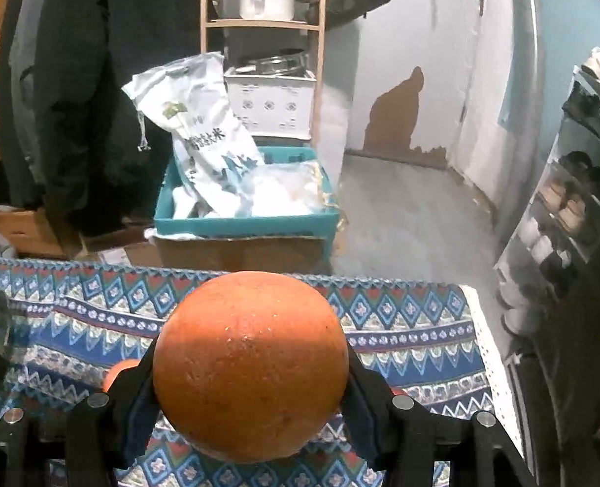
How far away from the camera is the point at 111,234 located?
756 millimetres

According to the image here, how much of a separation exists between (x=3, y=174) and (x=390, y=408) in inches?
50.90

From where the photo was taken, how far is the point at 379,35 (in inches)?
48.46

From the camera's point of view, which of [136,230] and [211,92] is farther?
[136,230]

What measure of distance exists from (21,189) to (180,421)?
0.818 meters

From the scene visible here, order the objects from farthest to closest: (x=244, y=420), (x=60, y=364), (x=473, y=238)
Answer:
(x=473, y=238) → (x=60, y=364) → (x=244, y=420)

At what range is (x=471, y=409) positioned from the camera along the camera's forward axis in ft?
0.916

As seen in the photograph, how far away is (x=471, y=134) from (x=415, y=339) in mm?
1606

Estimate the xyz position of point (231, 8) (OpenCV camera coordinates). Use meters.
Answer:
(-0.177, -0.756, 0.736)

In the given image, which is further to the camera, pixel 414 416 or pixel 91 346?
pixel 91 346

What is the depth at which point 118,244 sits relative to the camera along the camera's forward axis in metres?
0.733

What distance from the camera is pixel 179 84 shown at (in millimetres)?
504

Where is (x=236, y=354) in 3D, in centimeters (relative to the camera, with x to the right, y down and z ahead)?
(-1.5, 2.7, 6.9)

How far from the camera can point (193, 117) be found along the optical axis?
0.546m

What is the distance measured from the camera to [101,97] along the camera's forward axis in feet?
1.578

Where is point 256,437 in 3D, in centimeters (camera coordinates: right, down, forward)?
(-1.0, 5.1, 6.7)

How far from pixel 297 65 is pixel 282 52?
0.070 meters

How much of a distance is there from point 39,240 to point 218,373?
3.516 ft

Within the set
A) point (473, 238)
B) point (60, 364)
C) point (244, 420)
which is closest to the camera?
point (244, 420)

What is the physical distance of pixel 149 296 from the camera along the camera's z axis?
1.155 ft

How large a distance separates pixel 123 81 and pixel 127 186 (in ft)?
0.874

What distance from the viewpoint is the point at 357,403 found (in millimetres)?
77

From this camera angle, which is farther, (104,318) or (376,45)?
(376,45)
